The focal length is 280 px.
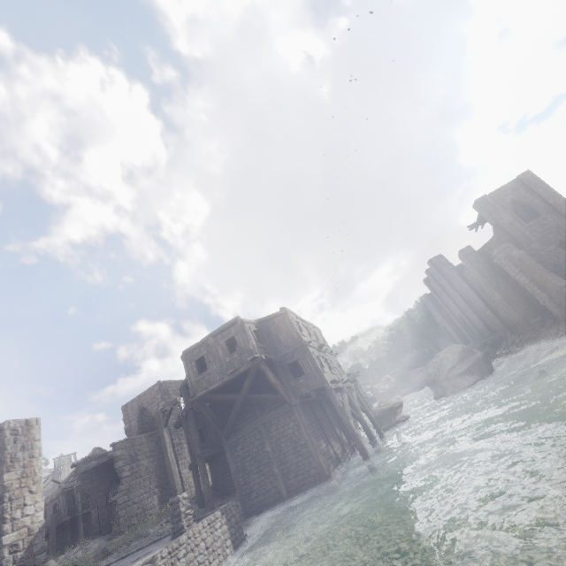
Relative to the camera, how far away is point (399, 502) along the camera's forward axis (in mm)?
9367

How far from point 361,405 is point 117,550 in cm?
1778

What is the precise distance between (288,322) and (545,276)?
20.2 m

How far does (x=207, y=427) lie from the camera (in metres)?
20.9

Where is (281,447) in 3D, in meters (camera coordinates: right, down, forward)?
(-0.07, 9.27, 15.98)

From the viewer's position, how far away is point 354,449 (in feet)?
69.6

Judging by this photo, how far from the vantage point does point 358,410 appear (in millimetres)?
19609

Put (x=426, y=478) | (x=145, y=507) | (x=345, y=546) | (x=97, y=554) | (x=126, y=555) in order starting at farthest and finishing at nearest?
(x=145, y=507)
(x=97, y=554)
(x=126, y=555)
(x=426, y=478)
(x=345, y=546)

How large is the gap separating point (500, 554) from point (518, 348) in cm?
2666

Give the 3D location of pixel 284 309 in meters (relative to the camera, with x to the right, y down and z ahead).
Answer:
(0.09, 1.81, 19.03)

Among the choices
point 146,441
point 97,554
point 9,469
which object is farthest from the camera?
point 146,441

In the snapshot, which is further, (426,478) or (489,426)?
(489,426)

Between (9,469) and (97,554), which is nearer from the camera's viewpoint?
(9,469)

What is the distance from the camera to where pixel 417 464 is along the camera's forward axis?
12.3 m

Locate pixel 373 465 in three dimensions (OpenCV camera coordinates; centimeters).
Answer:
(457, 922, 1428)

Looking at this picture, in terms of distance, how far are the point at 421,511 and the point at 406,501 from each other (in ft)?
3.98

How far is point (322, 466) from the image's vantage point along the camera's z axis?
1488 cm

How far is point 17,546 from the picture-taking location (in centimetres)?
1005

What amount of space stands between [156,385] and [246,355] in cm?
1857

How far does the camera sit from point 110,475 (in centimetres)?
2500

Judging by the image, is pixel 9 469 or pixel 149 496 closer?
pixel 9 469

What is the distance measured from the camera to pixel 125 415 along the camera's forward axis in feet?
100.0

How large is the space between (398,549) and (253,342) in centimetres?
1116
